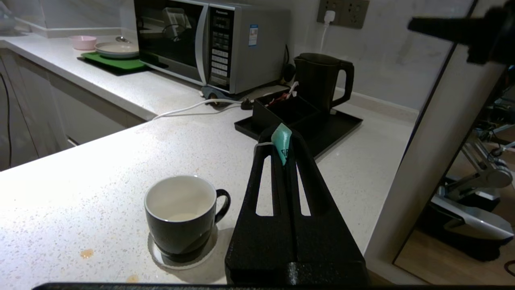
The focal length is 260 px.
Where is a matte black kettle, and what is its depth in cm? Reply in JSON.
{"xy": [319, 67], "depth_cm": 73.2}
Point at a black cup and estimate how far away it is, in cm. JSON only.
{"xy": [188, 222], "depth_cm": 31.6}
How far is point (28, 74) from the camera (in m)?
1.296
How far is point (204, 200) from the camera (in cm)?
37.4
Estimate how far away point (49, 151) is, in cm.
158.3
